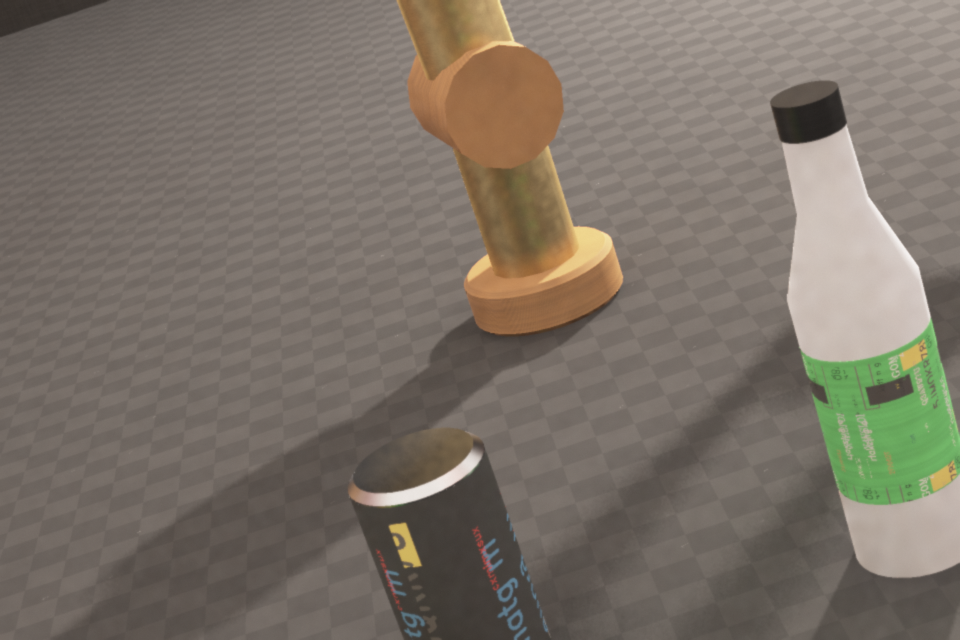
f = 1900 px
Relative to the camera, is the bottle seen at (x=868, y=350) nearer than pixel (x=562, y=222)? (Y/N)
Y.
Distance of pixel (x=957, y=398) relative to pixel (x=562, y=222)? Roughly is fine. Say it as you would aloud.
One foot.
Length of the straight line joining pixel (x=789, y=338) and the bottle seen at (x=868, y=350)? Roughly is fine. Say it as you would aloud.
One foot.
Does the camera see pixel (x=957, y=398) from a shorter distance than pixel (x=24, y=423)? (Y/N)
Y.
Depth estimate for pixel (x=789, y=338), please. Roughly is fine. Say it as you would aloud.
Four feet.
